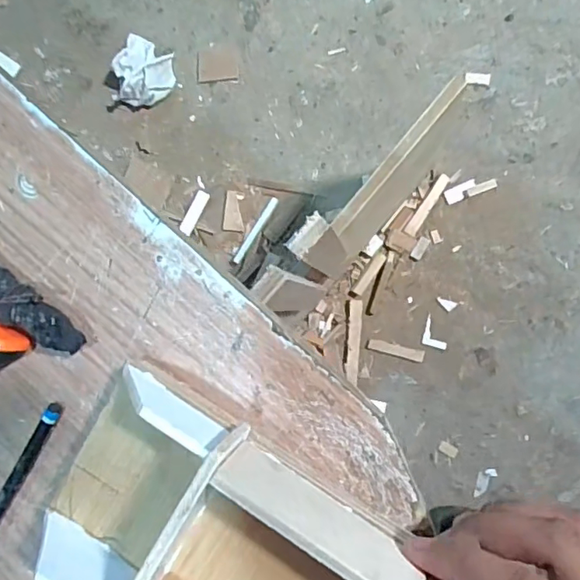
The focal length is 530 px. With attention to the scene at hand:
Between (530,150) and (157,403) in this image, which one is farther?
(530,150)

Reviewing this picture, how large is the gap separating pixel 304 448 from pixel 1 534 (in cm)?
16.5

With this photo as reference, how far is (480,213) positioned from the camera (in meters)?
0.97

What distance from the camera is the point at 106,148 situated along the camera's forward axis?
1.08 meters

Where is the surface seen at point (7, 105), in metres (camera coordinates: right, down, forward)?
(-0.149, -0.097, 0.281)

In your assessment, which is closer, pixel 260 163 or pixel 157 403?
pixel 157 403

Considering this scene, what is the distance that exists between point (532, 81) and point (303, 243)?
2.441ft

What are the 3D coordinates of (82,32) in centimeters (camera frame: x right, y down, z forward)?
(-43.0, -53.5, 110.8)

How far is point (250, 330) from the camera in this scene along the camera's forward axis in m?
0.26

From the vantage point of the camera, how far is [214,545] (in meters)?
0.24

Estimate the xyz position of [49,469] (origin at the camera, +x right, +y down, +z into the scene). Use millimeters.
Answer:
(-122, 91, 270)

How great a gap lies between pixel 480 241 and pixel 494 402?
0.948 ft

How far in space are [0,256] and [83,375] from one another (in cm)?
7.7

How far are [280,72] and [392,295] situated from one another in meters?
0.48

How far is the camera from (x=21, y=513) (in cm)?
27.4

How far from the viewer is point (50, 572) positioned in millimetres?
220

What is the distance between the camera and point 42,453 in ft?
0.89

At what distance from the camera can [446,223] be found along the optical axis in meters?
0.97

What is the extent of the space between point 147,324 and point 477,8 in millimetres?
989

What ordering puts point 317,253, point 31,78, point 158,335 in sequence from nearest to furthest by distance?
point 158,335, point 317,253, point 31,78

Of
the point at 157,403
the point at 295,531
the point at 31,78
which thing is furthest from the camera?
the point at 31,78

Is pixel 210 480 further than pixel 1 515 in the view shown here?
No

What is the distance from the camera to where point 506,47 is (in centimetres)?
97.2
